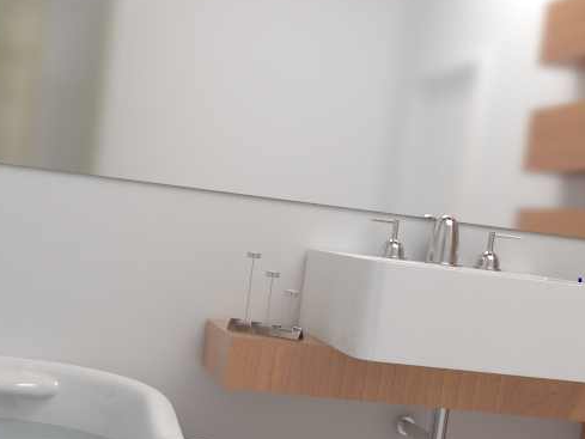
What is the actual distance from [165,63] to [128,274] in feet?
1.78

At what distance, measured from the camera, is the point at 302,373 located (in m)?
2.46

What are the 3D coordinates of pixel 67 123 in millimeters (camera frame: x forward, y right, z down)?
(2662, -564, -239)

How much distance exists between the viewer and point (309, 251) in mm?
2795

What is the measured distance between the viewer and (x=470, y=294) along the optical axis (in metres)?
2.35

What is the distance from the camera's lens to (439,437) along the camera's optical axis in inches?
105

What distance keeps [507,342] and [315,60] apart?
0.92 m

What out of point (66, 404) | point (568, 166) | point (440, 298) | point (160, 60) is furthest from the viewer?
point (568, 166)

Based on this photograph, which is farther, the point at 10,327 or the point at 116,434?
the point at 10,327

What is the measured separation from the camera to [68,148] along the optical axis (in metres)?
2.66

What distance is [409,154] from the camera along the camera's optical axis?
2.88m

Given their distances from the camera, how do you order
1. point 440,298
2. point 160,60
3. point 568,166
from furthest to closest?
point 568,166 > point 160,60 > point 440,298

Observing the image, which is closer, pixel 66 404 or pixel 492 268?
pixel 66 404

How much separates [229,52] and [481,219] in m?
0.82

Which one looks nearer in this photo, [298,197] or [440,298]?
[440,298]

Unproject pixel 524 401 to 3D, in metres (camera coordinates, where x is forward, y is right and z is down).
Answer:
(2.59, 0.57, 0.44)

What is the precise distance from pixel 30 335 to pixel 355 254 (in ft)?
2.84

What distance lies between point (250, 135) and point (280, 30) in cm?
28

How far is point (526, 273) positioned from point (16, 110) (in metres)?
1.44

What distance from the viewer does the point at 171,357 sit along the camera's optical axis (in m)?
2.75

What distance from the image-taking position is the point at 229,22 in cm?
275

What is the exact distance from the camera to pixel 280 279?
2.81 m

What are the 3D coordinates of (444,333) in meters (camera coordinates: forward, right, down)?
(2.34, 0.33, 0.25)
